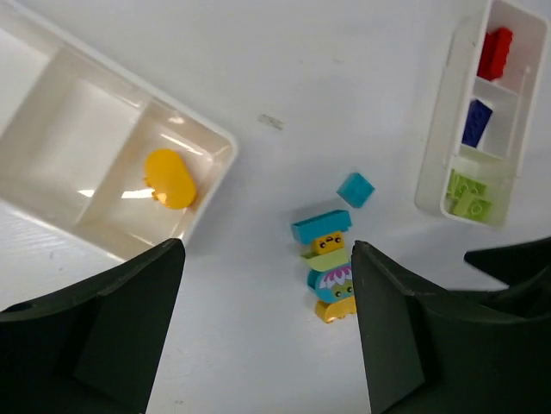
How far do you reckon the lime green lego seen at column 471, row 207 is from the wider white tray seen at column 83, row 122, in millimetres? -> 459 millimetres or so.
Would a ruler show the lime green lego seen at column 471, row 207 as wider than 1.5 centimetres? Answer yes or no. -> Yes.
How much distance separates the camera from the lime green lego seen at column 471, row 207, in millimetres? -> Its depth is about 418 millimetres.
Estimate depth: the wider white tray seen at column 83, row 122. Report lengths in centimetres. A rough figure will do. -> 35 centimetres from the camera.
